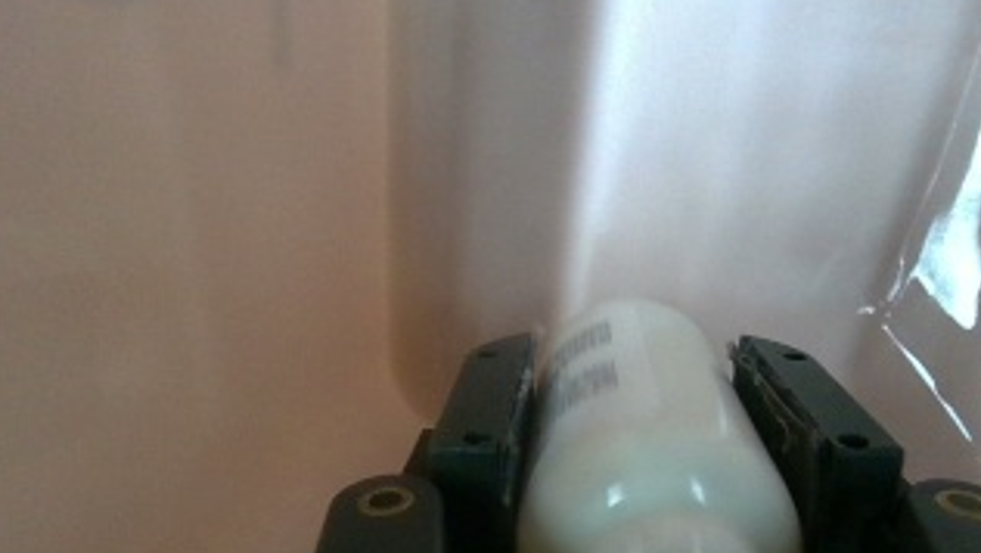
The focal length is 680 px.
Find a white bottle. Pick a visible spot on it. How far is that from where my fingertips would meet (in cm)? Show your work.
Where the fingertips would meet: pixel (620, 402), depth ≈ 11.2 cm
White bottle: pixel (656, 526), depth ≈ 6.6 cm
Ahead = object depth - fingertip depth = 6.6 - 11.2 = -4.6 cm
Right of the fingertips ≈ 0.0 cm
Down from the fingertips ≈ 1.0 cm
Straight-line distance = √(ahead² + right² + down²) = √((-4.6)² + 0.0² + 1.0²) = 4.7 cm
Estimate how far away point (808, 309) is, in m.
0.131
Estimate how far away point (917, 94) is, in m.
0.112
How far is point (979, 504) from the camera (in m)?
0.069
